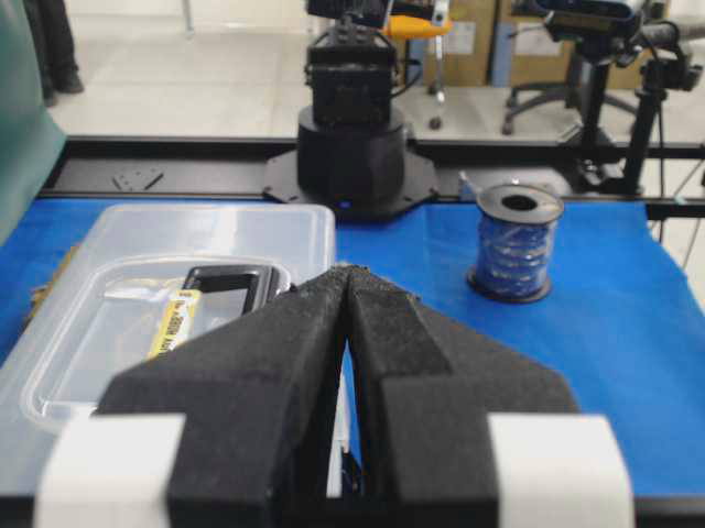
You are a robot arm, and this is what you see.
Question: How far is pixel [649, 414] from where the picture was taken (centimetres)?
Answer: 8.9cm

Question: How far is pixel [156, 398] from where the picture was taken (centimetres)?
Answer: 6.4cm

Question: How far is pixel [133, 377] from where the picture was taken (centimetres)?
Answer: 6.7cm

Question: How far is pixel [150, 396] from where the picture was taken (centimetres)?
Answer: 6.4cm

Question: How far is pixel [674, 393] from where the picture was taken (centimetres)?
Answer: 9.0cm

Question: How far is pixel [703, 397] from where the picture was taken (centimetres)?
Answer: 9.0cm

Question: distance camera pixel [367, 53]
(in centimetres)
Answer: 66.2cm

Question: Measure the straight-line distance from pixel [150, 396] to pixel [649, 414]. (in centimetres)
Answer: 6.2cm

